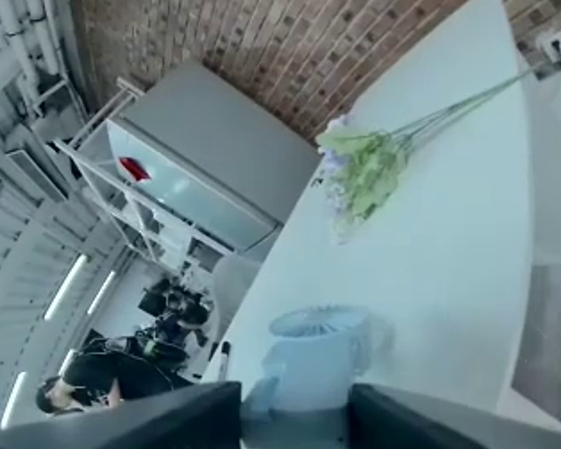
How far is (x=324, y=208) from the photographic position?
544 mm

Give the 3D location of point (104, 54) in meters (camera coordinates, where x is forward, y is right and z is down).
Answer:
(1.575, -1.232, -1.201)

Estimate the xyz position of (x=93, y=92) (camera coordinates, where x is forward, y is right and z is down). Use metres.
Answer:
(2.021, -1.629, -1.174)

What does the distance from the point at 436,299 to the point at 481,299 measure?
0.037 meters

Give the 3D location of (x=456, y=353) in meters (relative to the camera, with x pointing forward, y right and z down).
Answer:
(0.140, 0.112, 0.081)

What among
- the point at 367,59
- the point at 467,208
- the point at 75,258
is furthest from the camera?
the point at 75,258

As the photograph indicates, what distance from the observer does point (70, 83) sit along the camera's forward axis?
5.770ft

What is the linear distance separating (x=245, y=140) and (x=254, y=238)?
18.94 inches

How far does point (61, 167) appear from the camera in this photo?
2.398 m

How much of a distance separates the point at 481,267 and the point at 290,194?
3.707 ft

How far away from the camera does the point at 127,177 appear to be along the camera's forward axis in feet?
4.677

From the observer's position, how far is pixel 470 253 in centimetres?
17.5

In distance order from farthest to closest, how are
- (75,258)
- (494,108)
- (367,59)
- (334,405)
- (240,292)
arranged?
(75,258) > (240,292) > (367,59) > (494,108) > (334,405)

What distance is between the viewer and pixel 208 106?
122.7 centimetres

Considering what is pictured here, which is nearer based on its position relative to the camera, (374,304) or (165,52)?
(374,304)

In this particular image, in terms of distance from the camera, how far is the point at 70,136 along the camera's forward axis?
7.073 ft

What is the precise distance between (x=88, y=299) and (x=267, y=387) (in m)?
5.788

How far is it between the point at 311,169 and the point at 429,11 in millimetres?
856

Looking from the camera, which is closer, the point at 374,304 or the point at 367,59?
the point at 374,304

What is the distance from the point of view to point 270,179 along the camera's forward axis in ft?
4.108

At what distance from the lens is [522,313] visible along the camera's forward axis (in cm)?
11.8

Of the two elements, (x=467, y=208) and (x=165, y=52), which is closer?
(x=467, y=208)

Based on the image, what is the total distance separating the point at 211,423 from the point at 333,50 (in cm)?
123.7
